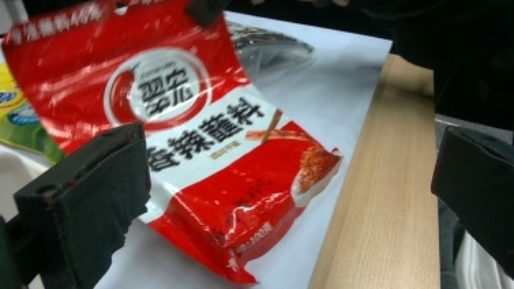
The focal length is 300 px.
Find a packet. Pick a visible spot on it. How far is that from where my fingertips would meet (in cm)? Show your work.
Where the fingertips would meet: at (288, 145), depth ≈ 11.4 cm
Packet: at (113, 67), depth ≈ 21.9 cm
Ahead = object depth − fingertip depth = 21.9 − 11.4 = 10.5 cm
Right of the fingertips ≈ -12.1 cm
Down from the fingertips ≈ -5.1 cm
Total distance = √(ahead² + right² + down²) = √(10.5² + (-12.1)² + (-5.1)²) = 16.8 cm
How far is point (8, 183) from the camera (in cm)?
10.8
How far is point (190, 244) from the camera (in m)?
0.154
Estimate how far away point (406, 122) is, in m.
0.337
